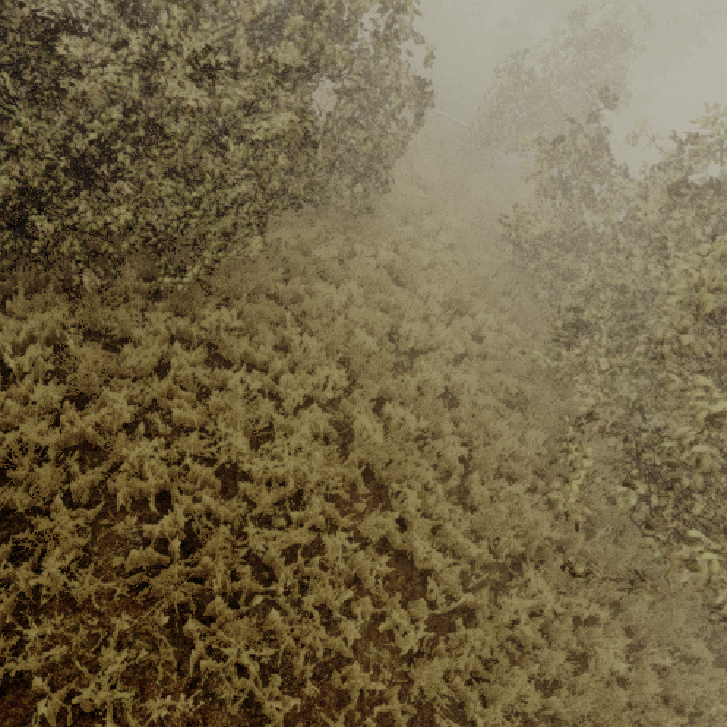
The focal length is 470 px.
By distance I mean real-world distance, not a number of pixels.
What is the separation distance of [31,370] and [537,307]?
31.2 ft

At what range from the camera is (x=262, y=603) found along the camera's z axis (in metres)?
5.08

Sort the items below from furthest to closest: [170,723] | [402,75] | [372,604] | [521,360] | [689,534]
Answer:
[521,360]
[402,75]
[372,604]
[689,534]
[170,723]

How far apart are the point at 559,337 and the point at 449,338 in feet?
6.48

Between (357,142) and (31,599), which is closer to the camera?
(31,599)

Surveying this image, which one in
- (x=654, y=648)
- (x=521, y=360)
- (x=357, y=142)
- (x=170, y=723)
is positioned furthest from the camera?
(x=521, y=360)

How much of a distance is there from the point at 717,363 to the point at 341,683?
17.0 ft

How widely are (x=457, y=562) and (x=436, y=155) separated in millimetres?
13048

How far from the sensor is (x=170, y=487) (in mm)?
5398

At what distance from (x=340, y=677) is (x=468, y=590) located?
196 centimetres

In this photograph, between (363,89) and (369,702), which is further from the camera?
(363,89)

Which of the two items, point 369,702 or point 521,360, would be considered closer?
point 369,702

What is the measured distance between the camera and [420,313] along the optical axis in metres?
9.11

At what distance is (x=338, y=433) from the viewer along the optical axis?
6966 millimetres

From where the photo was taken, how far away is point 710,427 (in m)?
4.96

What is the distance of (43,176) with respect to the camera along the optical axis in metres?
6.07

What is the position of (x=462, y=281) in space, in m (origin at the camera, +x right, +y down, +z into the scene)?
(2.24, -1.84, 10.44)

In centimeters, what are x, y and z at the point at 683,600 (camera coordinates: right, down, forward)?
(441, 326, 634)

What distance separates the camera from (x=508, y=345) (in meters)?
9.79

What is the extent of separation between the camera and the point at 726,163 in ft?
23.2

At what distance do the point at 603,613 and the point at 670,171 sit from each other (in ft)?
19.2

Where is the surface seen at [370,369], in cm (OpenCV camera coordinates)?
(13, 9, 743)
